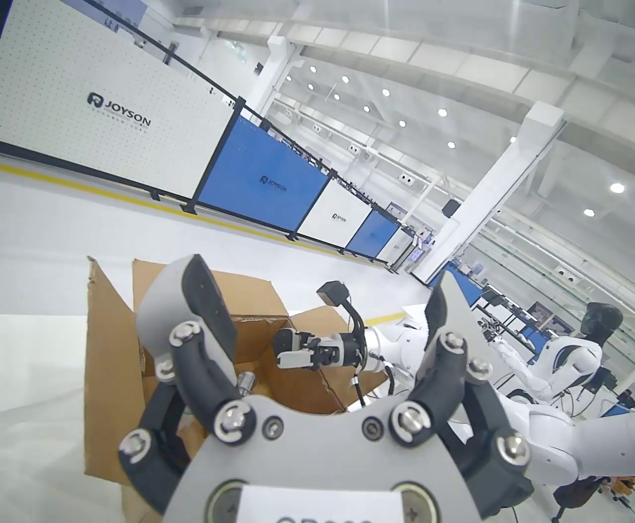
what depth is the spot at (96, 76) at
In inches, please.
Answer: 55.0 inches
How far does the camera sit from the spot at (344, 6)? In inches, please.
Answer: 238.9 inches
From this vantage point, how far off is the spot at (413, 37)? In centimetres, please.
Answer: 592.3 centimetres
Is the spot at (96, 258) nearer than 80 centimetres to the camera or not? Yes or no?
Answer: No
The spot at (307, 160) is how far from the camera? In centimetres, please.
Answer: 279.2 centimetres
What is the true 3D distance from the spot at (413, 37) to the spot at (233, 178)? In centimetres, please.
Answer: 704.5 centimetres
